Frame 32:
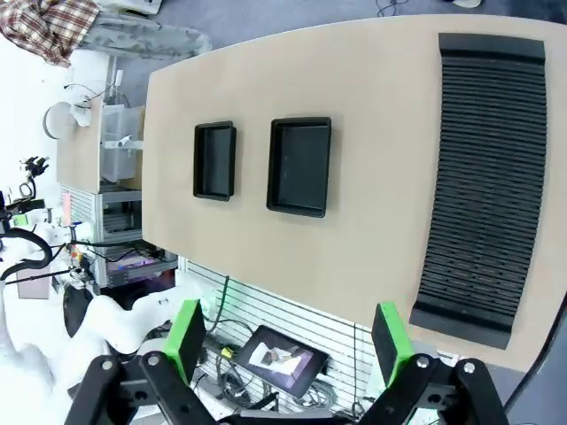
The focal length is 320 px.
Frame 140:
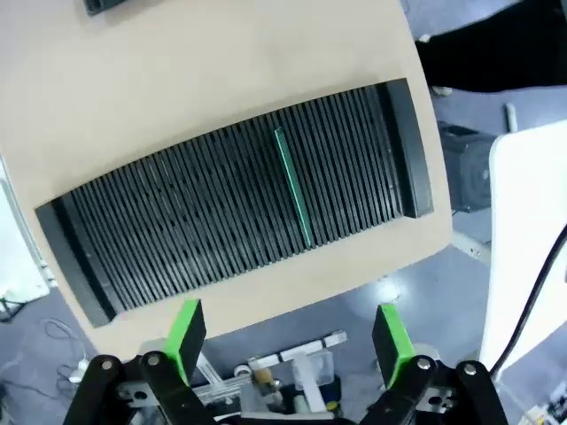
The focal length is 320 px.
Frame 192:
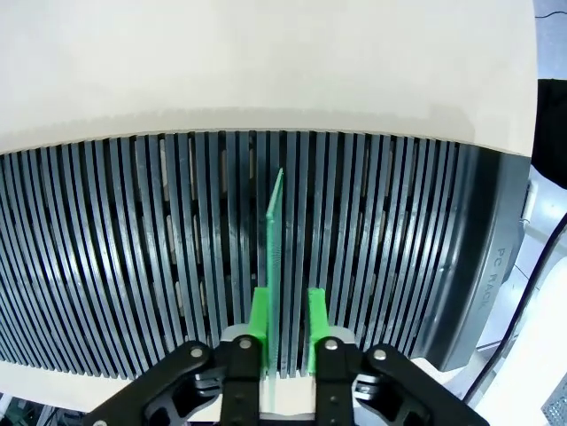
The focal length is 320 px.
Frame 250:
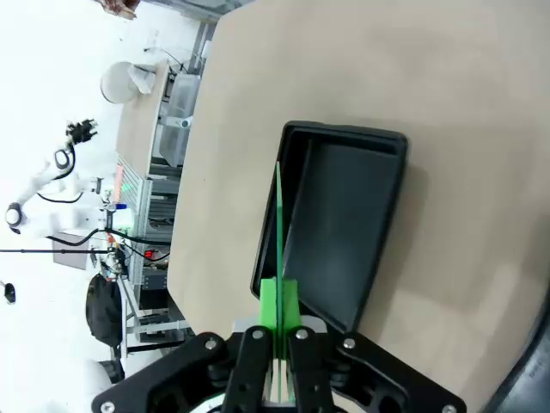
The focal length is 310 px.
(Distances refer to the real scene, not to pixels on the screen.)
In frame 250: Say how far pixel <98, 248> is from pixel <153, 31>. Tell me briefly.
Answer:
The estimated distance from pixel <153, 31> to pixel <98, 248> is 2.11 metres.
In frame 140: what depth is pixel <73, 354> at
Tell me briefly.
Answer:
Pixel <73, 354> sits 1.37 metres from the camera.
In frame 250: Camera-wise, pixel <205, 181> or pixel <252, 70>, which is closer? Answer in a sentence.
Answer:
Looking at pixel <205, 181> and pixel <252, 70>, the camera sits closer to pixel <252, 70>.
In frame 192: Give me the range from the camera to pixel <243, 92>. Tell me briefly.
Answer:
Pixel <243, 92> has a depth from the camera of 0.17 metres.
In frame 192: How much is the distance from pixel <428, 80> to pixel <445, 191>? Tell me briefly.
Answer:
The estimated distance from pixel <445, 191> to pixel <428, 80> is 0.07 metres.
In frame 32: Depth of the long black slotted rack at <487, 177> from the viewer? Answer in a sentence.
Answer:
The long black slotted rack at <487, 177> sits 0.41 metres from the camera.
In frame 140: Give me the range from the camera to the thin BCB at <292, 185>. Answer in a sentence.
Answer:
The z-distance from the camera to the thin BCB at <292, 185> is 0.37 metres.
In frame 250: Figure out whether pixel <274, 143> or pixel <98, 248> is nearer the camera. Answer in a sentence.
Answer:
Between pixel <98, 248> and pixel <274, 143>, the one more in the foreground is pixel <274, 143>.
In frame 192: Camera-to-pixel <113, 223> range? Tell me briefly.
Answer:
By my estimate, pixel <113, 223> is 0.17 metres from the camera.
